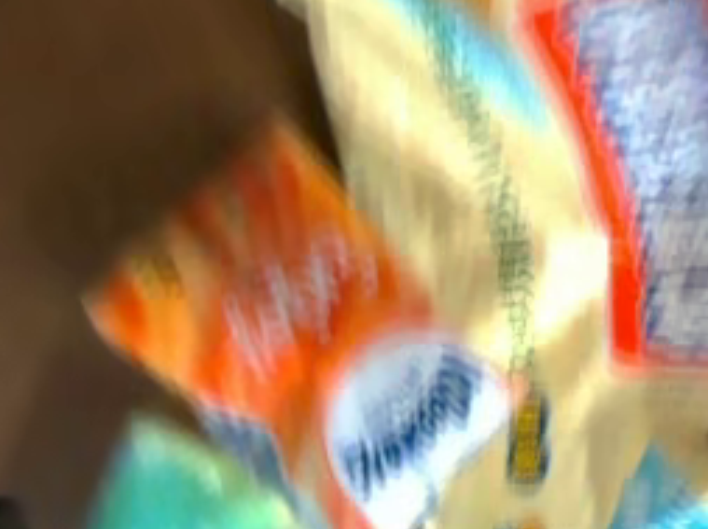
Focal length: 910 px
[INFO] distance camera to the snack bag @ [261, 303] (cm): 16.9
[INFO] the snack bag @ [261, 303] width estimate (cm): 4.9
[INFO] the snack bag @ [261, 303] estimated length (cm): 7.3
